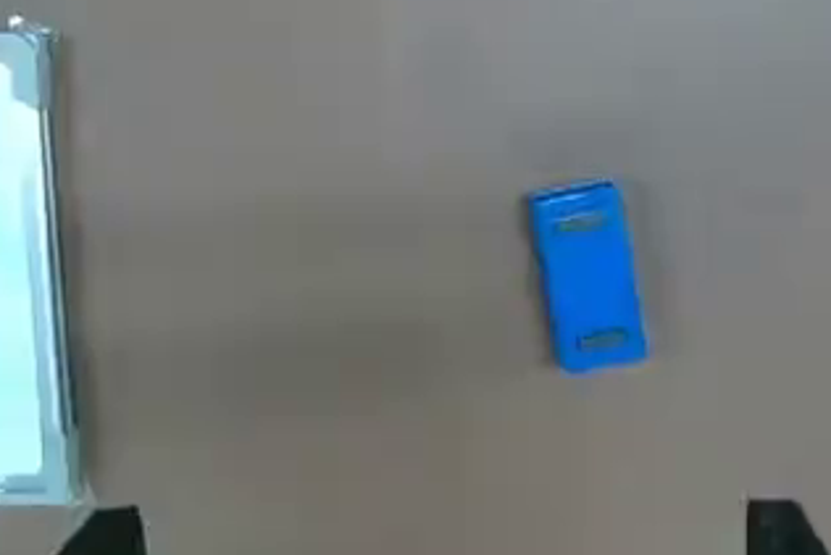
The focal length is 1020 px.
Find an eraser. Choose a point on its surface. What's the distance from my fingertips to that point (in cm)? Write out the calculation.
Where the fingertips would meet: at (455, 508), depth ≈ 15.6 cm
Eraser: at (582, 277), depth ≈ 60.3 cm
Forward = object depth − fingertip depth = 60.3 − 15.6 = 44.7 cm
Right of the fingertips ≈ 5.1 cm
Down from the fingertips ≈ 2.0 cm
Straight-line distance = √(forward² + right² + down²) = √(44.7² + 5.1² + 2.0²) = 45.0 cm
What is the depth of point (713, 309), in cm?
63.7
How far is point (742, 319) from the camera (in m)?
0.638
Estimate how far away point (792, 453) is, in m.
0.645
